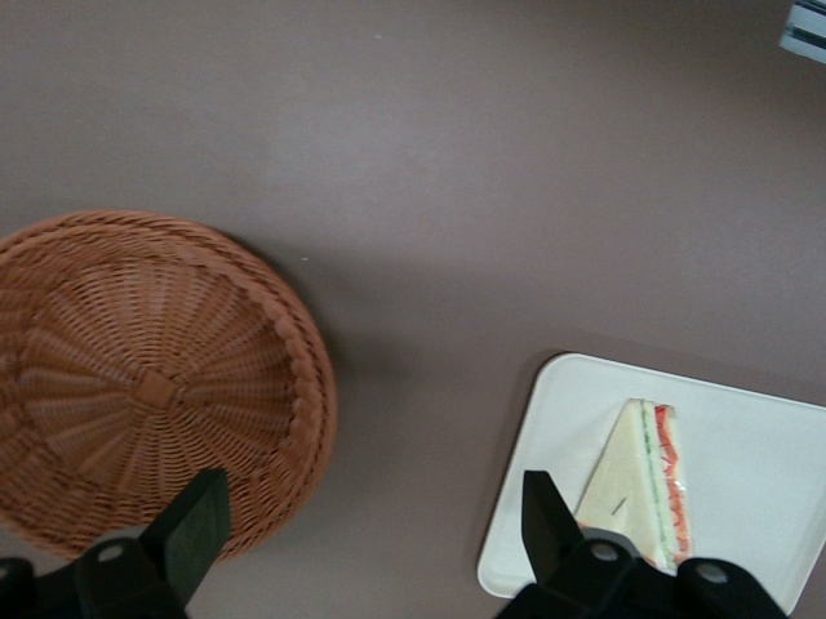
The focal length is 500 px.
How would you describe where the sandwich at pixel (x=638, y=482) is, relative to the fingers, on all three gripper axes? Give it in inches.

8.2 to the right, 5.5 down and 10.0 forward

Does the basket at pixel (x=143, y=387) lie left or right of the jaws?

left

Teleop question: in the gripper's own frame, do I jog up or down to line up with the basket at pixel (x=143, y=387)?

down

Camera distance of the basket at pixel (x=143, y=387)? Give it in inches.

16.4

